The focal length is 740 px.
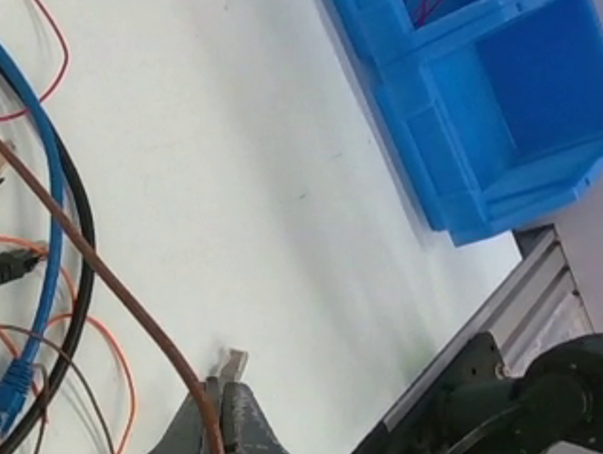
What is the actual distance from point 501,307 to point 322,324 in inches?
9.89

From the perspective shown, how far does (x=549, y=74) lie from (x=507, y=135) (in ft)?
0.224

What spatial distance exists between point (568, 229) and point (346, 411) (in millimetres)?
413

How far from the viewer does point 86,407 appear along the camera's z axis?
348mm

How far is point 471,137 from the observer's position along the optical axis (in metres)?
0.724

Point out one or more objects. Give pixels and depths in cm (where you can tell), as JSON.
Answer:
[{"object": "thin brown wire", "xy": [140, 311]}, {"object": "blue bin", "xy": [524, 135], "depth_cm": 77.3}]

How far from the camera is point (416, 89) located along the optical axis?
1.886 ft

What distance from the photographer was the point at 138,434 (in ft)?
1.200

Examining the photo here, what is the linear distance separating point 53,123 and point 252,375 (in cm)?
18.3

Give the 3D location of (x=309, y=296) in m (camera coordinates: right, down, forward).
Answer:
(0.004, 0.046, 0.494)

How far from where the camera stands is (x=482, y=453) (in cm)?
52.3

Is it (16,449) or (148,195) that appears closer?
(16,449)

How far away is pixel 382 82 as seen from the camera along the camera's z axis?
59.4 centimetres

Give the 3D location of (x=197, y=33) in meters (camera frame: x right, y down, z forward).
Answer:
(-0.067, -0.122, 0.480)

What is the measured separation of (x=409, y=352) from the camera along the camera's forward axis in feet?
1.847

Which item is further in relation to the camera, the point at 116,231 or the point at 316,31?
the point at 316,31

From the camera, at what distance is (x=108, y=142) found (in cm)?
40.2

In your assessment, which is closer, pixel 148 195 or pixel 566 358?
pixel 148 195
